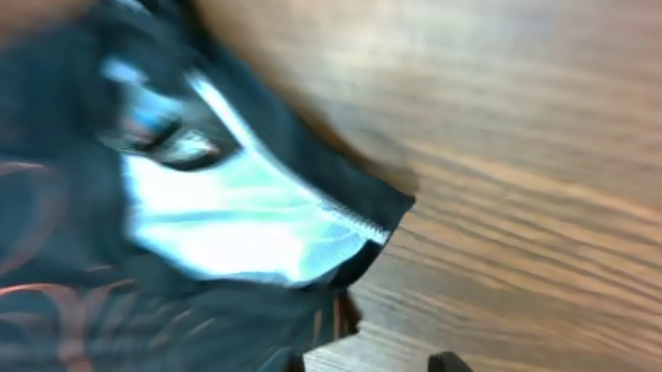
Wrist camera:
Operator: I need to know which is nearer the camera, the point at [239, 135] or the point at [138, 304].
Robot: point at [239, 135]
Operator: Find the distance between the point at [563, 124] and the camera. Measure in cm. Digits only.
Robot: 19.6
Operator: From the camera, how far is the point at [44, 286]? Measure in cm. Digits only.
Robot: 23.9
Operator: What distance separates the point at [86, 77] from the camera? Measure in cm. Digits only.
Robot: 21.2
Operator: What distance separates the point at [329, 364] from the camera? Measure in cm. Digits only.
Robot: 23.1
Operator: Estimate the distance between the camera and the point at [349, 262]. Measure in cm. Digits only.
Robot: 20.9
